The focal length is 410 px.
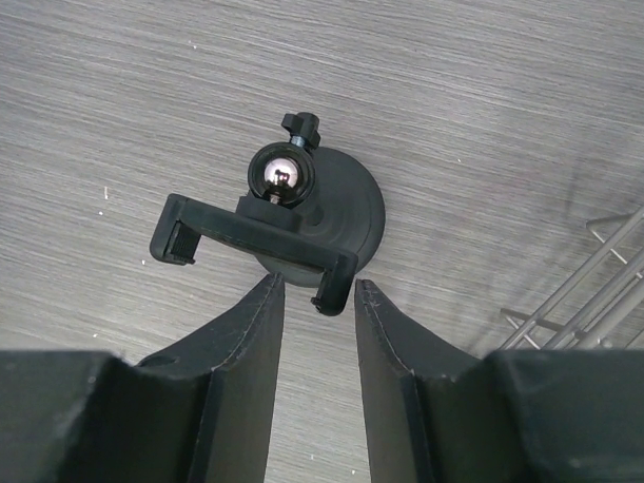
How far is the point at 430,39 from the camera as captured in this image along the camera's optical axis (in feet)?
1.11

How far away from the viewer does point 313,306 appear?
0.33 meters

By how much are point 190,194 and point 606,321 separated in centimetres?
29.5

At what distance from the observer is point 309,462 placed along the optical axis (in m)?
0.33

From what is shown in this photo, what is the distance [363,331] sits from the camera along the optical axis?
115mm

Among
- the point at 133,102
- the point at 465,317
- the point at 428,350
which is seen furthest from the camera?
the point at 133,102

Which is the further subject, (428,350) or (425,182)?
(425,182)

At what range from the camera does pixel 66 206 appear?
1.140 feet

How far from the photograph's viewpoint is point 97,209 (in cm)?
34.6

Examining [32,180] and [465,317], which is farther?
[32,180]

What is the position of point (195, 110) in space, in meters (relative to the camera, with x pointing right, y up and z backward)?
(-0.106, 0.110, -0.346)

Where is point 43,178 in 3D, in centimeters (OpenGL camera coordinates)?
(-23.7, 5.3, -35.0)

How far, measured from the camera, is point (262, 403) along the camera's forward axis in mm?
104

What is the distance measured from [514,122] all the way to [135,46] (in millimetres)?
325

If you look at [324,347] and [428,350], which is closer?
[428,350]

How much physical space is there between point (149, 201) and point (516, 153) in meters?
0.30

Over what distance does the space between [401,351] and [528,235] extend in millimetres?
289

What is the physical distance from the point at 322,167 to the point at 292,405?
19.2 cm

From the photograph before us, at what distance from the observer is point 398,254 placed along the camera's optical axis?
33.2cm

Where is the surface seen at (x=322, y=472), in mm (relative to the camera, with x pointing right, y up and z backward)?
(0, -184, -327)

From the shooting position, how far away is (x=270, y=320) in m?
0.12

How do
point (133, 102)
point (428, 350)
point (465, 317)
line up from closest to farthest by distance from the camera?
point (428, 350)
point (465, 317)
point (133, 102)

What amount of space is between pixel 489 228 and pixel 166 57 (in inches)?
12.01
